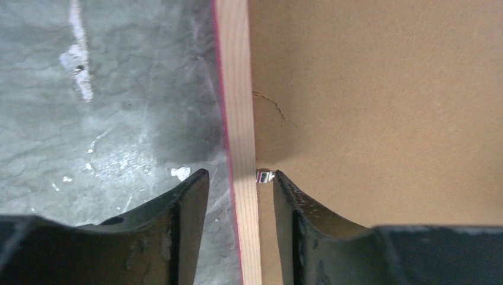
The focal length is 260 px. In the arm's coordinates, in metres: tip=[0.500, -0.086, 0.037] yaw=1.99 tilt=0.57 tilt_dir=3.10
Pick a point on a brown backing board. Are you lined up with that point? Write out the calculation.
Brown backing board: pixel (378, 71)
Going straight down, the gripper lands at: (240, 173)
Error right in the image: about 0.087 m
Error up in the image: about 0.057 m
Image right, in the arm's axes = (cos(yaw), sin(yaw)) = (cos(1.99), sin(1.99)) = (-0.407, 0.913)
Image up, in the arm's axes = (-sin(yaw), cos(yaw)) = (-0.913, -0.407)
Move = error right * image right + error up * image up = 0.087 * (-0.407, 0.913) + 0.057 * (-0.913, -0.407) = (-0.087, 0.056) m
New position = tip + move = (0.500, -0.086) + (-0.087, 0.056) = (0.413, -0.030) m
Length of the move = sqrt((-0.087)^2 + 0.056^2) = 0.103 m
Lined up (within 0.02 m)? 0.103 >= 0.02, so no
